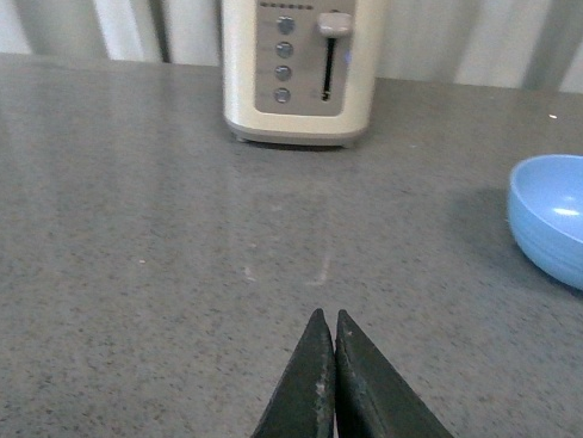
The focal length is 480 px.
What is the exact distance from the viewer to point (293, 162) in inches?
18.72

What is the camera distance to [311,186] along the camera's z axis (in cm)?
43.7

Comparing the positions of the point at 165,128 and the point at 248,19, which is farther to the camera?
the point at 165,128

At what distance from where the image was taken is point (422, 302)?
0.316 m

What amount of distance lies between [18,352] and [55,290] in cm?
5.2

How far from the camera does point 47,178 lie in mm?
428

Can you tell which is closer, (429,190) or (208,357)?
(208,357)

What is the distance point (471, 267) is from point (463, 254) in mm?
16

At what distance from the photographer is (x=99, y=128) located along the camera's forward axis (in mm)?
522

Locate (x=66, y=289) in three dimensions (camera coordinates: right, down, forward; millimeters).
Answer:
(-149, 47, 310)

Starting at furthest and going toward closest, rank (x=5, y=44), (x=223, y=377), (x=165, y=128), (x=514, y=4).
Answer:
(x=5, y=44) → (x=514, y=4) → (x=165, y=128) → (x=223, y=377)

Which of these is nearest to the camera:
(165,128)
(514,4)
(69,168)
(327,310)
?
(327,310)

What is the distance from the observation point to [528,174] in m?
0.370

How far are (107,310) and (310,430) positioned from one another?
260 mm

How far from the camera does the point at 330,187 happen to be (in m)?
0.437

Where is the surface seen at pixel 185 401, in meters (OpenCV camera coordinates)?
(-0.055, 0.095, 0.244)

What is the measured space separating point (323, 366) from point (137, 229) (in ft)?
1.036

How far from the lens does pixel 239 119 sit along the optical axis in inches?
18.51

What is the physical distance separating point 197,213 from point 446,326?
211 millimetres

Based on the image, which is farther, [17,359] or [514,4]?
[514,4]

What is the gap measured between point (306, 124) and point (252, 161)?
0.064 metres

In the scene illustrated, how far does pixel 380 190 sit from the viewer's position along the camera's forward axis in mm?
439

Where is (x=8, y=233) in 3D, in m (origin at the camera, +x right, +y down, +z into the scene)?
(-0.216, 0.011, 0.356)
